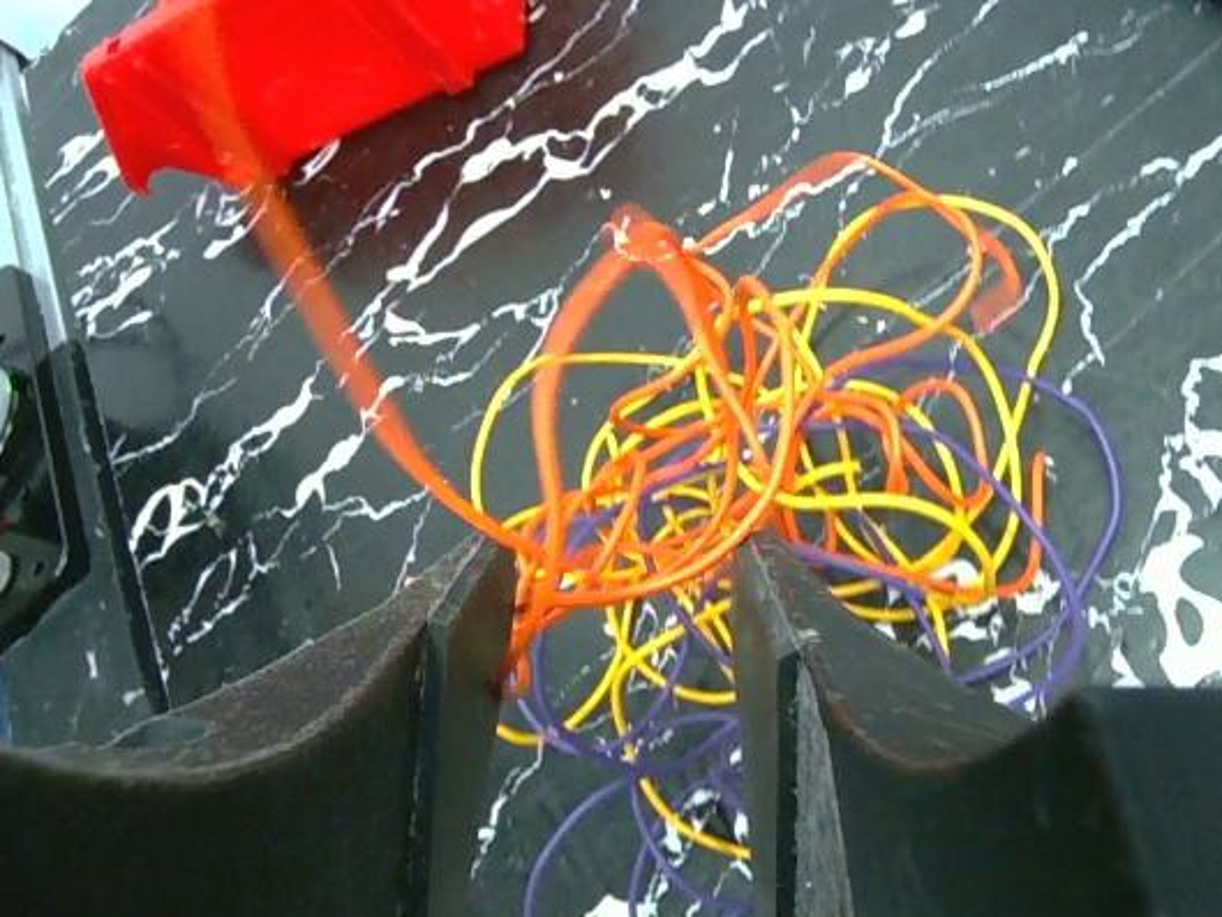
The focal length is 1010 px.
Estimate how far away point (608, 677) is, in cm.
24.4
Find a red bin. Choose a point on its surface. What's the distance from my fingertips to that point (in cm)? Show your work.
Where the fingertips would meet: pixel (614, 554), depth ≈ 14.9 cm
Red bin: pixel (343, 8), depth ≈ 32.6 cm
Ahead = object depth - fingertip depth = 32.6 - 14.9 = 17.7 cm
Right of the fingertips ≈ -9.8 cm
Down from the fingertips ≈ -15.7 cm
Total distance = √(ahead² + right² + down²) = √(17.7² + (-9.8)² + (-15.7)²) = 25.6 cm
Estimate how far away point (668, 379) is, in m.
0.268
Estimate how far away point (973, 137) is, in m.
0.258
